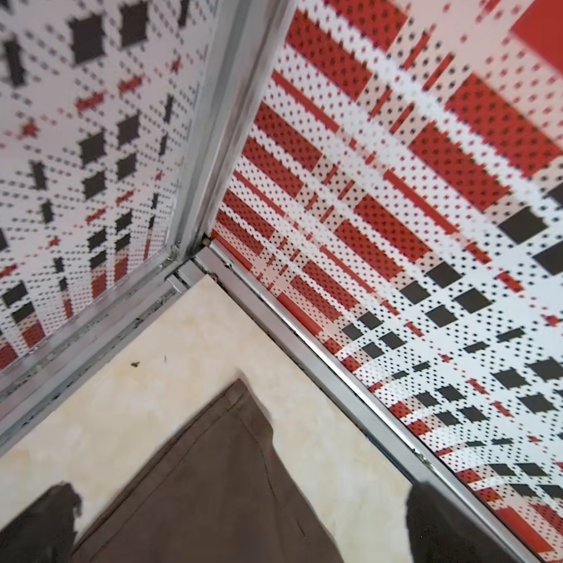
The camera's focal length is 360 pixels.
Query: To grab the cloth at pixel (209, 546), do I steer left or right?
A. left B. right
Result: A. left
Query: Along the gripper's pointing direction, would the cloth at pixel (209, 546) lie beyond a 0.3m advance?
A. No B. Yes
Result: A. No
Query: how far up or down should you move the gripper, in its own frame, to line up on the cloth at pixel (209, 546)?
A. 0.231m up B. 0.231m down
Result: B. 0.231m down
